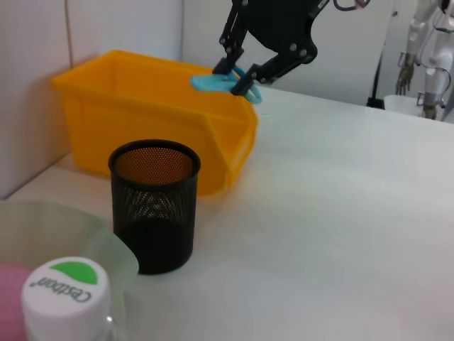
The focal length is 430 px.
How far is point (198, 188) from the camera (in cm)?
50.9
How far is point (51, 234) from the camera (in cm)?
39.8
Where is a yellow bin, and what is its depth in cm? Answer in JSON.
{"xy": [125, 97], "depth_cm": 47.0}
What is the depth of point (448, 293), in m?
0.429
